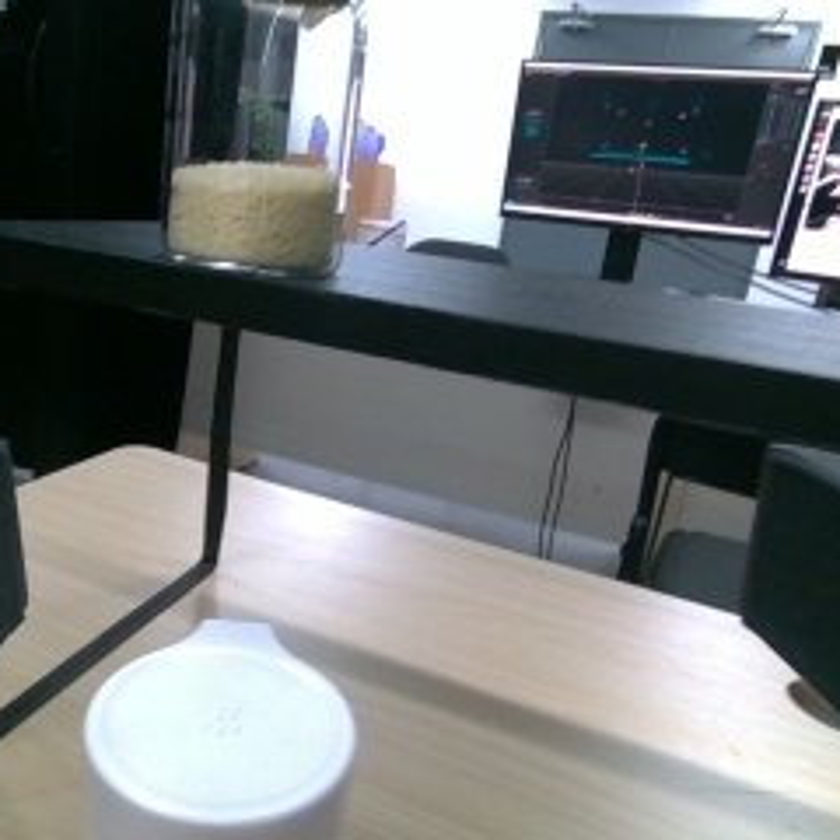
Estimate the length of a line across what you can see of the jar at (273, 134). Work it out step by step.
Physical size: about 5.3 cm
Opposite edges: (170, 126), (348, 140)
Size in pixels = sqrt((348 - 170)^2 + (140 - 126)^2) = 179 px
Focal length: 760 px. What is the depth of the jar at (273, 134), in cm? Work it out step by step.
Distance from the camera = focal length * physical size / size in pixels = 760 * 5.3 / 179 = 22.5 cm
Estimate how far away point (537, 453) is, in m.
1.58
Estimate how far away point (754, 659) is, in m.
0.46
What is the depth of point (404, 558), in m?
0.54
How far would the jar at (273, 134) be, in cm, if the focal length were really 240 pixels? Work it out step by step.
Distance from the camera = focal length * physical size / size in pixels = 240 * 5.3 / 179 = 7.1 cm
